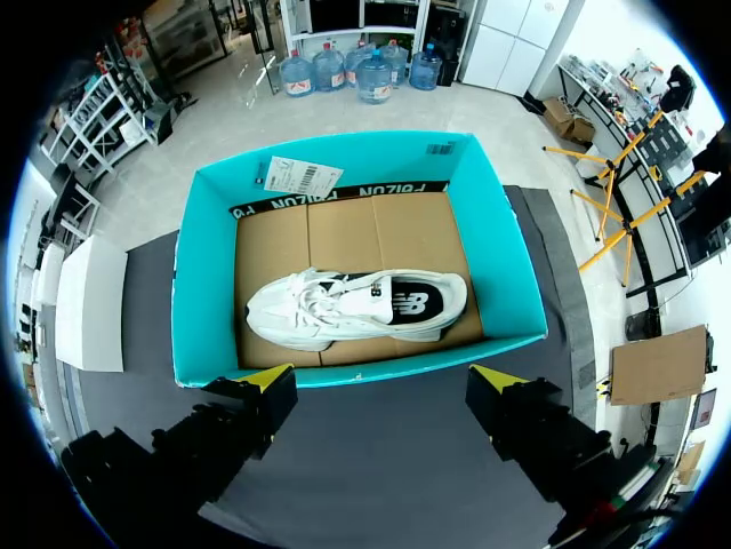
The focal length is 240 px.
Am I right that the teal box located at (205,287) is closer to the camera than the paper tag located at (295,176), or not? Yep
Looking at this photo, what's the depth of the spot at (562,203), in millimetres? 1417 millimetres
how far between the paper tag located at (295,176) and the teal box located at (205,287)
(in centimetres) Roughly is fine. 20 centimetres
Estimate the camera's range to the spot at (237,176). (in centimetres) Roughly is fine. 28 centimetres
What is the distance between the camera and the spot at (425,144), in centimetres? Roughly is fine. 29 centimetres
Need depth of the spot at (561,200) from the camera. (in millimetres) 1423 millimetres
